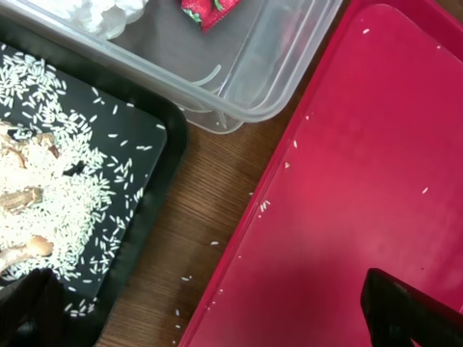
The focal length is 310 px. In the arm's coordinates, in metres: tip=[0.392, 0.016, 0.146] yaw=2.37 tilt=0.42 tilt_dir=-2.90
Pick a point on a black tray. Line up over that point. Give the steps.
Black tray: at (149, 194)
Spot straight below the gripper: (167, 200)
Offset right in the picture: about -0.013 m
Offset up in the picture: about 0.003 m
Picture right, in the arm's axes = (cos(yaw), sin(yaw)) = (cos(2.37), sin(2.37)) = (-0.717, 0.697)
Picture up, in the arm's axes = (-sin(yaw), cos(yaw)) = (-0.697, -0.717)
Move = offset right * picture right + offset up * picture up = -0.013 * (-0.717, 0.697) + 0.003 * (-0.697, -0.717) = (0.007, -0.011) m
New position = tip + move = (0.392, 0.016) + (0.007, -0.011) = (0.399, 0.005) m
Distance to move = sqrt(0.007^2 + (-0.011)^2) = 0.013 m
Lined up before the move (within 0.02 m)? 0.013 < 0.02, so yes
